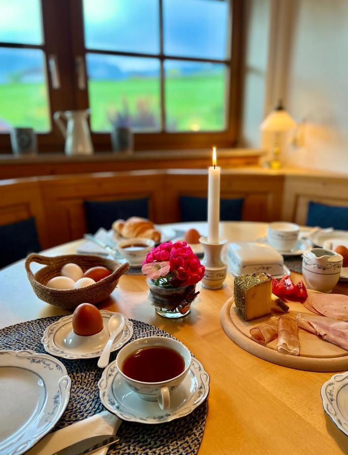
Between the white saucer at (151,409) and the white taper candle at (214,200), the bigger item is the white taper candle.
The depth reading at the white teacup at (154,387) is 64 centimeters.
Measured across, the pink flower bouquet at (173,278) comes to 13 centimeters.
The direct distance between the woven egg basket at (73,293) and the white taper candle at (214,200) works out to 32 centimeters.
